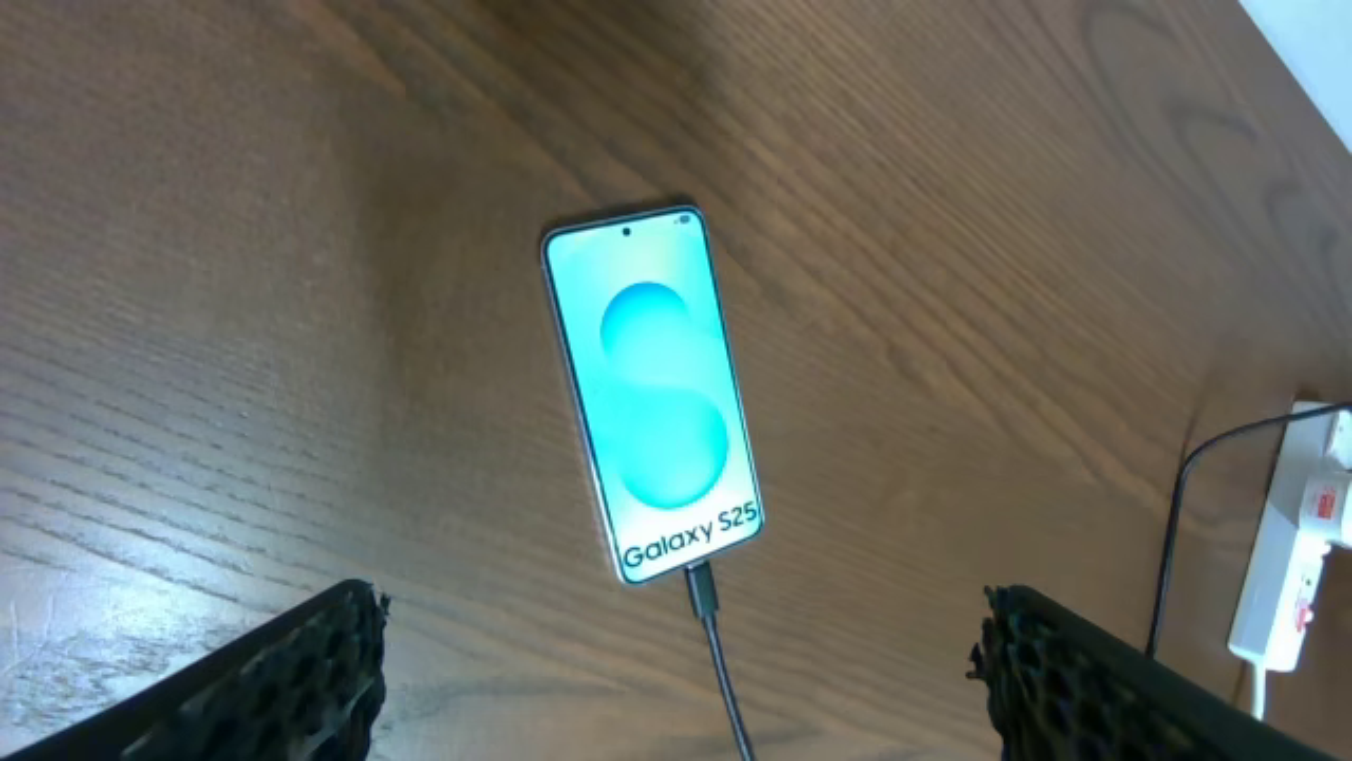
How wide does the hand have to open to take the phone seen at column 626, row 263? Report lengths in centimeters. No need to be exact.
I'd estimate 7 cm.
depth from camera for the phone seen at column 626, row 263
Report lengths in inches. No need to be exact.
It's about 11 in away.
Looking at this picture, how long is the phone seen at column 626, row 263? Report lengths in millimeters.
close to 145 mm
